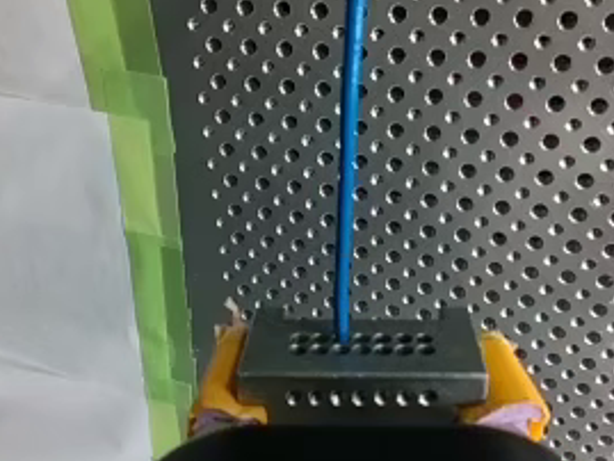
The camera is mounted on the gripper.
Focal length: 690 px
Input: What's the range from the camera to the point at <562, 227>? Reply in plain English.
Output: 371 mm or so.
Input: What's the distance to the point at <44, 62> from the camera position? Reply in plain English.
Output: About 418 mm.
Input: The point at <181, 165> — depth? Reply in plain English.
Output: It's about 424 mm away.
